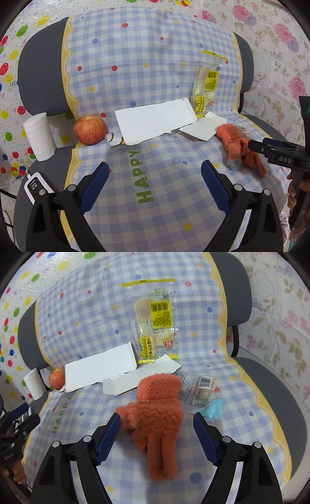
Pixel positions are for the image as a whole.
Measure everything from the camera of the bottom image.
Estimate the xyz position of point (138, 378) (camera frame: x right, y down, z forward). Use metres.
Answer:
(-0.037, -0.012, 0.254)

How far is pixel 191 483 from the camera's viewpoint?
0.100 meters

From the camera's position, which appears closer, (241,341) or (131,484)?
(131,484)

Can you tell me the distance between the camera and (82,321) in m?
0.231

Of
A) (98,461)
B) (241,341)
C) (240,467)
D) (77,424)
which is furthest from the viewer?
(241,341)

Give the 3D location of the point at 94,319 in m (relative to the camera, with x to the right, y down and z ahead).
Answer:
(-0.155, -0.162, 0.237)

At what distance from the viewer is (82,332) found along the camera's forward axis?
0.246 metres

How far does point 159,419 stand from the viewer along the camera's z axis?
13.1 cm

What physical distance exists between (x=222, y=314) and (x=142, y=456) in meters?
0.348

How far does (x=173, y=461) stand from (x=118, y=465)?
0.072 meters

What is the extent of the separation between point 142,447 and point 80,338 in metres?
0.298

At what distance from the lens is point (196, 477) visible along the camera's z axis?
10.6cm

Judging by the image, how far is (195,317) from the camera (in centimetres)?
25.1

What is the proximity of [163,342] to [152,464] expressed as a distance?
25.8cm

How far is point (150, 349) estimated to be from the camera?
285 mm

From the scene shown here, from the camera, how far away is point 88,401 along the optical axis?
22.1 cm

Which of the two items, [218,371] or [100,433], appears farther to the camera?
[218,371]
